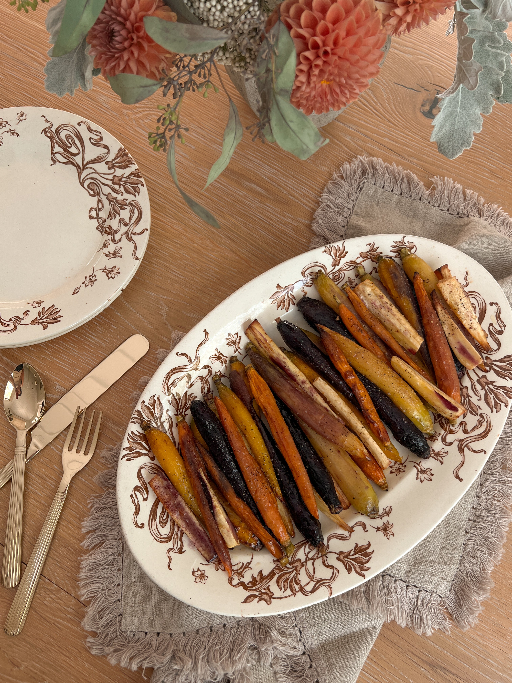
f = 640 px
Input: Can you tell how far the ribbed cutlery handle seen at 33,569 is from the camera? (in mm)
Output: 528mm
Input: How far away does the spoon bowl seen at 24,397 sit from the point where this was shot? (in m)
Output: 0.551m
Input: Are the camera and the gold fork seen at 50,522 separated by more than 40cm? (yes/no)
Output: Yes
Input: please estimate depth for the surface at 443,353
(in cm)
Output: 54.1cm
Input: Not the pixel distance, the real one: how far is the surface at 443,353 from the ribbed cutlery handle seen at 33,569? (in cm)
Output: 38.5cm
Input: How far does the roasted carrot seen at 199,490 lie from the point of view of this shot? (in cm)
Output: 51.2cm
